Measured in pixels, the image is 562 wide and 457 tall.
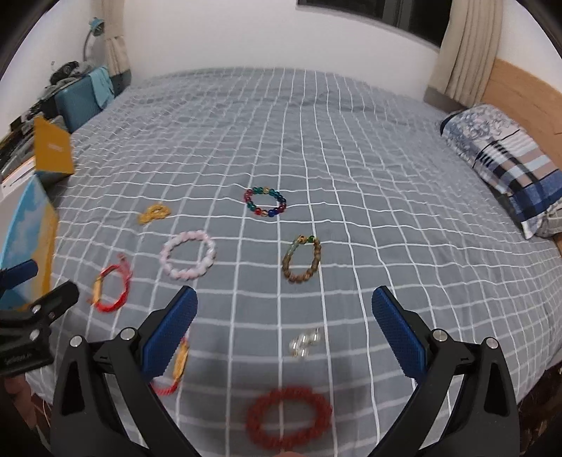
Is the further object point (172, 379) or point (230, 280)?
point (230, 280)

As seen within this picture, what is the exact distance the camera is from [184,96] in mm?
696

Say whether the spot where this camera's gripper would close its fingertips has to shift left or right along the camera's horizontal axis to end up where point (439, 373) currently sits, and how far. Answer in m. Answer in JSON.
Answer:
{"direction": "right", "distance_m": 0.046}

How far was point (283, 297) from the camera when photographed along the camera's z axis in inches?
9.19

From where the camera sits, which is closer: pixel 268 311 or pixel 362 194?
pixel 268 311

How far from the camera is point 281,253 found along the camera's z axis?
27.0 cm

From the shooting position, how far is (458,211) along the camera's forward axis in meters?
0.367

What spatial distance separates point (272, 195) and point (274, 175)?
2.19 inches

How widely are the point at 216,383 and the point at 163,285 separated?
129mm

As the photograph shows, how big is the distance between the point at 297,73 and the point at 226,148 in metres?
0.698

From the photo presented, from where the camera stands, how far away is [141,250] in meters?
0.246

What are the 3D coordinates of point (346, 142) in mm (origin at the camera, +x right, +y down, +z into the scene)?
(158, -230, 530)

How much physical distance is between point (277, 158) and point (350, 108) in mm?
514

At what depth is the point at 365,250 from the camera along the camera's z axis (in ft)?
0.943

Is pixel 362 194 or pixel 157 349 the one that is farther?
pixel 362 194

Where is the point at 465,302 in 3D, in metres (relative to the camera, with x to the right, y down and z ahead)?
(0.273, 0.112, 0.232)

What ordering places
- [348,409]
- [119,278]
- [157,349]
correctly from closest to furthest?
[157,349] → [348,409] → [119,278]

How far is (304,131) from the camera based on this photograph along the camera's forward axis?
0.550 metres

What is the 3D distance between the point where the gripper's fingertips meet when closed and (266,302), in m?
0.110

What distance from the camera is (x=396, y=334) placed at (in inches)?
3.02

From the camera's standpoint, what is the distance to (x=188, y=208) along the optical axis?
0.302 meters

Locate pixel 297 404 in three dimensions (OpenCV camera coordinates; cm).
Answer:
(1.0, 16.5, 15.5)

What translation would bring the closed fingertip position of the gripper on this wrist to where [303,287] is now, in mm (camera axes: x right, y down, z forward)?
(18, 31, 114)

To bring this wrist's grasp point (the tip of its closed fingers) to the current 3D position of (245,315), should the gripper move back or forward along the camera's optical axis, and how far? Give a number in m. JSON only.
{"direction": "forward", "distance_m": 0.085}

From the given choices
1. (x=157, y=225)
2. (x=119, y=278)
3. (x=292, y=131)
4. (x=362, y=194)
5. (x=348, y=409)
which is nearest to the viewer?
(x=348, y=409)

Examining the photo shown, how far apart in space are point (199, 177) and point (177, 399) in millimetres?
340

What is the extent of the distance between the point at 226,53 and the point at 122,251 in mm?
1080
